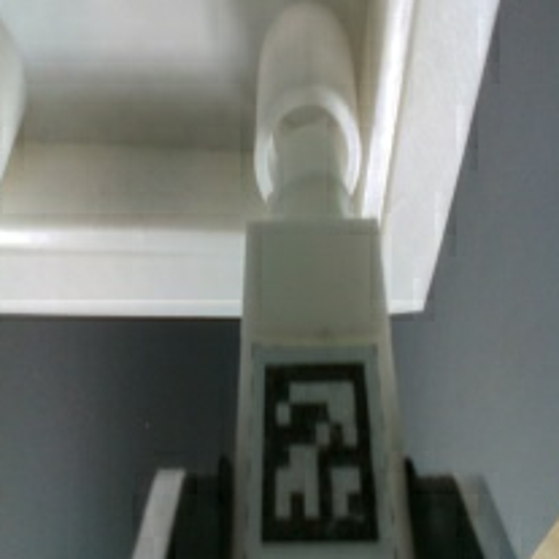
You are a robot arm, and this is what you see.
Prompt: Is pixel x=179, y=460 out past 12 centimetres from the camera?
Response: Yes

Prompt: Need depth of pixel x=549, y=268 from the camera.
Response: From the lens, pixel x=549, y=268 is about 19.5 centimetres away.

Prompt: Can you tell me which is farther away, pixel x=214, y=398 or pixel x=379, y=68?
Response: Comparing pixel x=214, y=398 with pixel x=379, y=68, the object at greater depth is pixel x=214, y=398.

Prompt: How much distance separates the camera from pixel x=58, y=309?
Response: The distance from the camera to pixel x=58, y=309 is 16.3 centimetres.

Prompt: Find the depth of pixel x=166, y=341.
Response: Seen from the camera, pixel x=166, y=341 lies at a depth of 22.5 centimetres.

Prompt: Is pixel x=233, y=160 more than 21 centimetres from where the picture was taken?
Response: No

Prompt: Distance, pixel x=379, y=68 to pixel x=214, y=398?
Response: A straight line from pixel x=379, y=68 to pixel x=214, y=398 would be 16.1 centimetres long.

